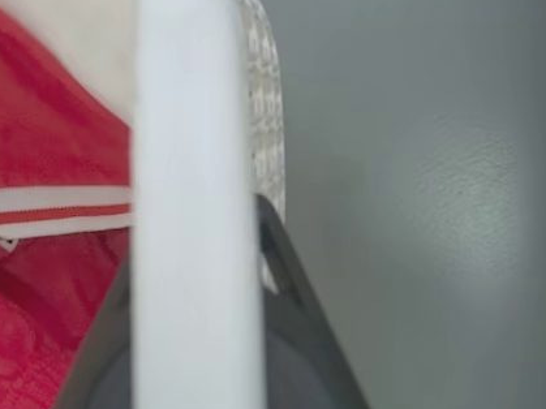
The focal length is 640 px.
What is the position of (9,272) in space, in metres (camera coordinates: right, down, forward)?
(-0.069, 0.018, 0.161)

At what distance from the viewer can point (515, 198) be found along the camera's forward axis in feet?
1.01

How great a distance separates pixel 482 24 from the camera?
31.1cm

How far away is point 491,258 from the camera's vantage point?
1.015ft

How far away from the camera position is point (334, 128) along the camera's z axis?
325 mm

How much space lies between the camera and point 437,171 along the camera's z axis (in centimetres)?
31.5

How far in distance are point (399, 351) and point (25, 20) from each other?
23.6cm

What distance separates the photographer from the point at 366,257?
32.2cm

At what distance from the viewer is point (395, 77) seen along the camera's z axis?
32.0 cm

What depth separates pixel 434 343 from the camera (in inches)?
12.40

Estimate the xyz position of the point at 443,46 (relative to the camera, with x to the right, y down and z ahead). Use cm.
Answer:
(8.1, -7.6, 31.5)

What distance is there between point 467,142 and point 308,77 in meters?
0.08
